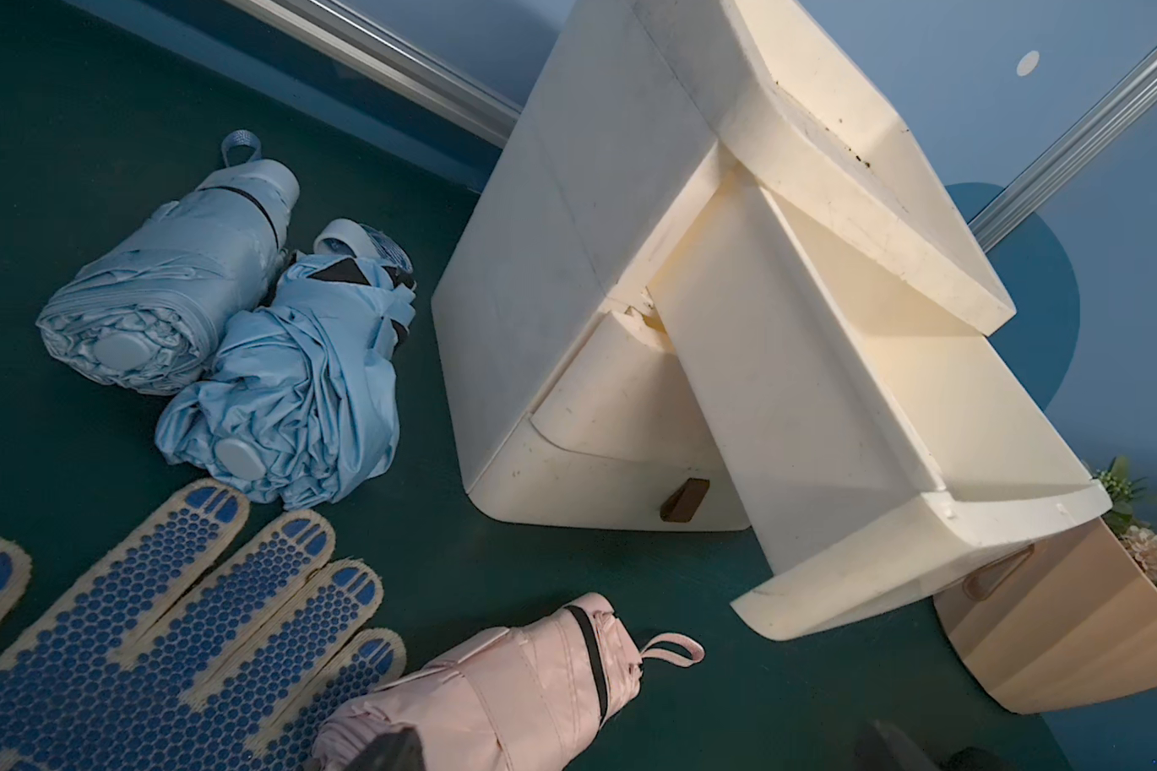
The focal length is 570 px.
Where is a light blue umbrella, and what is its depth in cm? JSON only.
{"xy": [133, 323], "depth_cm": 22.4}
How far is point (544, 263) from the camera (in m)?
0.289
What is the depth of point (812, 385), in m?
0.195
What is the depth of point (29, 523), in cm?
20.7
